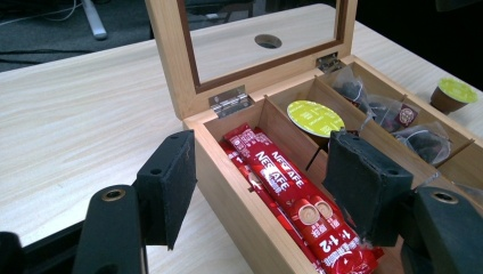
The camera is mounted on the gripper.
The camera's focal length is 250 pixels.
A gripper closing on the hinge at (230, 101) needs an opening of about 1.9 centimeters.
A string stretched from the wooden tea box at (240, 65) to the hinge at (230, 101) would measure 3.4 centimeters.
